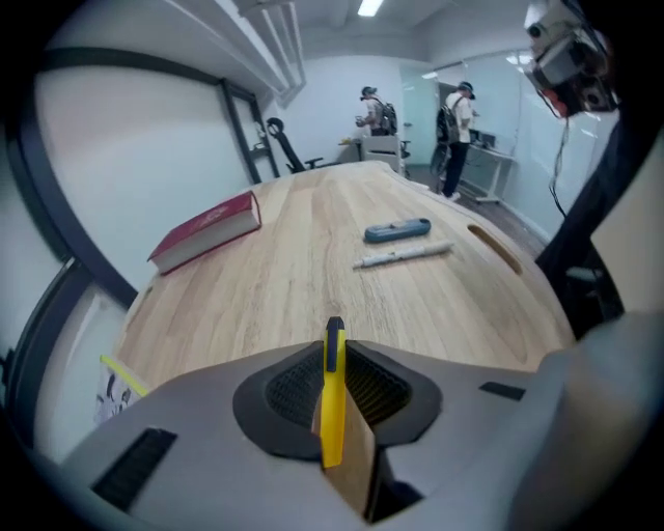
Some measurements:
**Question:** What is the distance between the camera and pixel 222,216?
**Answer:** Around 28.0 centimetres

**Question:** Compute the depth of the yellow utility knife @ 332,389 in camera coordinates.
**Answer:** Around 9.7 centimetres

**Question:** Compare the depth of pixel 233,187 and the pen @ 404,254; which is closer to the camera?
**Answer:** The pen @ 404,254

